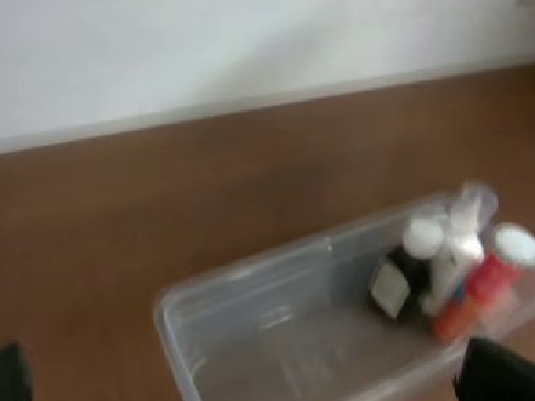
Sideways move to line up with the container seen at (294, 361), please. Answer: right: 1.7 inches
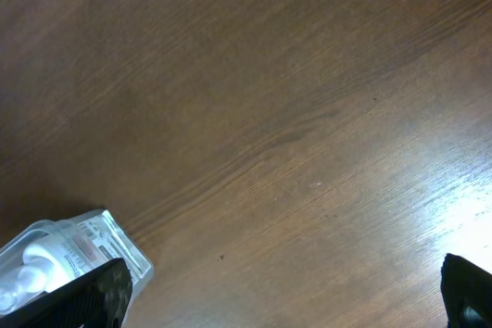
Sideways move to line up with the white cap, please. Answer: left: 9.2 inches
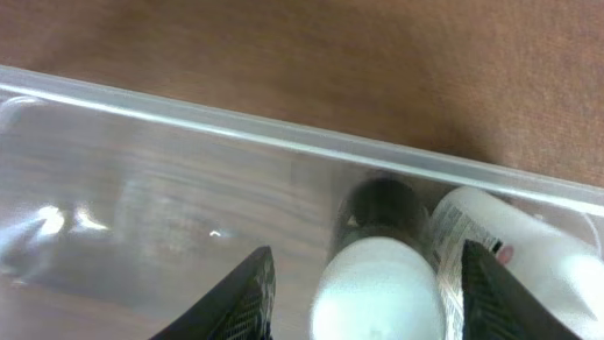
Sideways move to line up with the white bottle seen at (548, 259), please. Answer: right: 2.0 inches
